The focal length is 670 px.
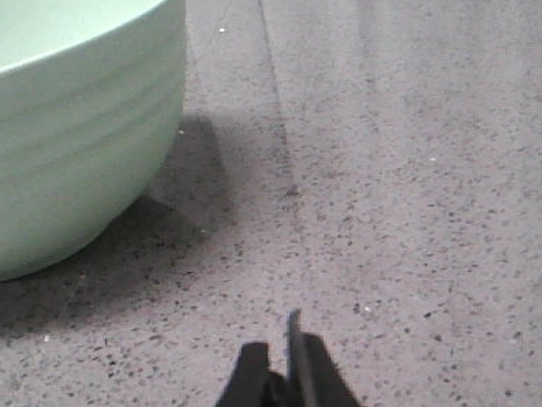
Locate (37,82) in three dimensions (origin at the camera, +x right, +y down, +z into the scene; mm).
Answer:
(-70, -36, 203)

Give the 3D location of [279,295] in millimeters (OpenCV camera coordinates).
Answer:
(3, 34, 246)

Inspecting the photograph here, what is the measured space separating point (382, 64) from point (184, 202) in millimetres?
182

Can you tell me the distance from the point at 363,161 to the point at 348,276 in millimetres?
89

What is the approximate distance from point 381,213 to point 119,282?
0.364 feet

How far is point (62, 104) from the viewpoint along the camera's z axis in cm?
21.2

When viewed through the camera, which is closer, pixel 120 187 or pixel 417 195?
pixel 120 187

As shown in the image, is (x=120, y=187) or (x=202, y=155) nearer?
(x=120, y=187)

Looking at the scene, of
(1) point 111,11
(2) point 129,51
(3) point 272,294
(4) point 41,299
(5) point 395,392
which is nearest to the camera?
(5) point 395,392

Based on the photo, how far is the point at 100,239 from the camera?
0.300 metres

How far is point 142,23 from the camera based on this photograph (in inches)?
9.01

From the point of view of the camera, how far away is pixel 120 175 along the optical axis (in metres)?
0.249

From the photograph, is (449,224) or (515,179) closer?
(449,224)

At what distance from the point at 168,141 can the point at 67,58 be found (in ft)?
0.242

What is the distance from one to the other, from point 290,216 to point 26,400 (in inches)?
5.00

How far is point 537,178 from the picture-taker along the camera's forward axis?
0.285 metres

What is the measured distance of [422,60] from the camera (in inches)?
16.78

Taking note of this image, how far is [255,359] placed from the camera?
10.4 centimetres

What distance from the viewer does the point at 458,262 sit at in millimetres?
245

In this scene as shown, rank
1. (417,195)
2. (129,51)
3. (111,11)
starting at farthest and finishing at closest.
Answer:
(111,11) → (417,195) → (129,51)

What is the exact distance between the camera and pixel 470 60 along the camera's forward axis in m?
0.413

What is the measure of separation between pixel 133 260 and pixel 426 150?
0.480 ft

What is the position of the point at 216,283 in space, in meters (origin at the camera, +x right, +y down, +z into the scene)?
(-0.021, 0.031, 0.258)
